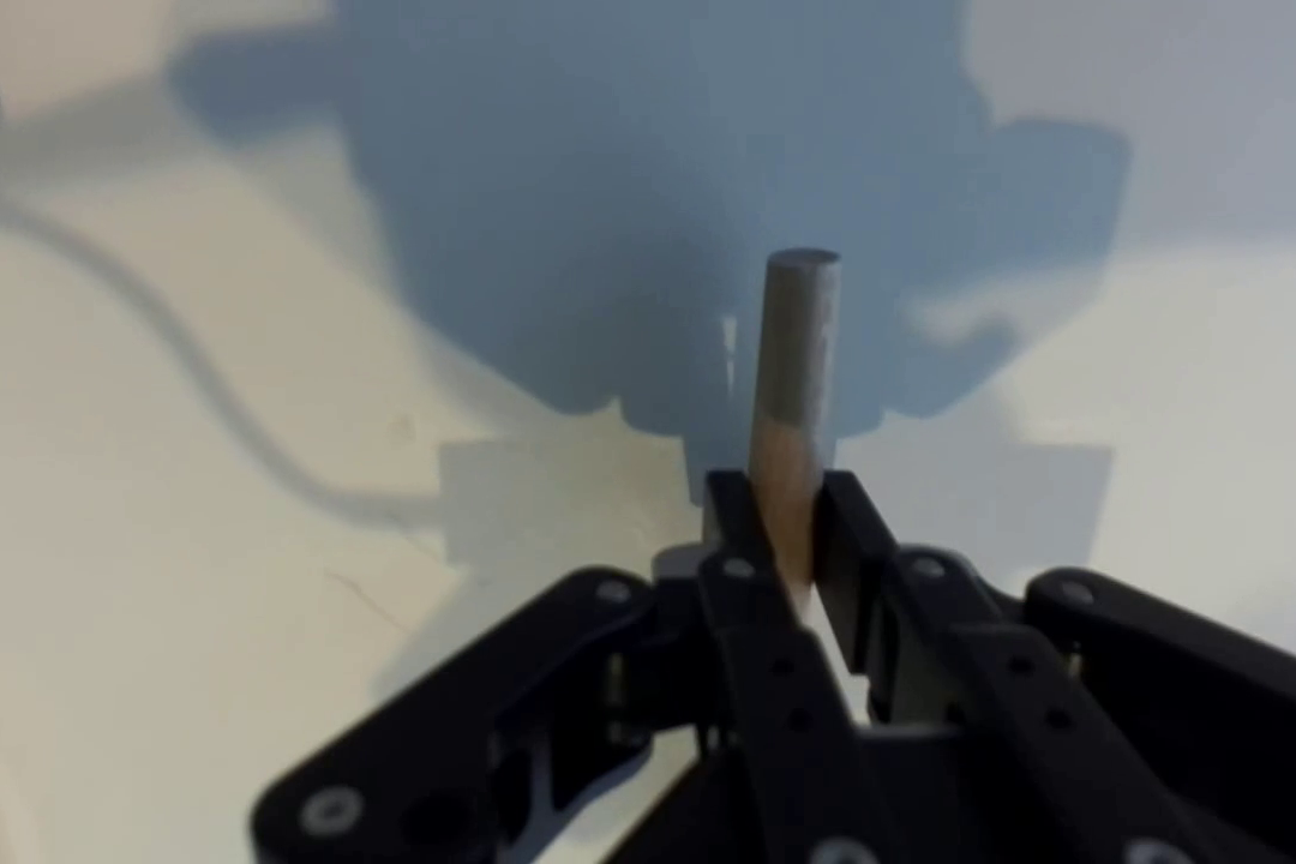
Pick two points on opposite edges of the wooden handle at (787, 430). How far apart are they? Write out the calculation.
Actual size ≈ 1.2 cm
Endpoints: (751, 427), (822, 434)
Apparent size = √((822 - 751)² + (434 - 427)²) = 71 px
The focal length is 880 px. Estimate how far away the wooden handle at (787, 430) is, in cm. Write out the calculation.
Distance = focal length · actual size / apparent size = 880 · 1.2 / 71 = 14.9 cm
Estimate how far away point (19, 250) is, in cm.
16.0
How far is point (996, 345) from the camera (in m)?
0.170
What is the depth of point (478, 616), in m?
0.192
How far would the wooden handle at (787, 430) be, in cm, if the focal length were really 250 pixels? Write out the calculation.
Distance = focal length · actual size / apparent size = 250 · 1.2 / 71 = 4.2 cm
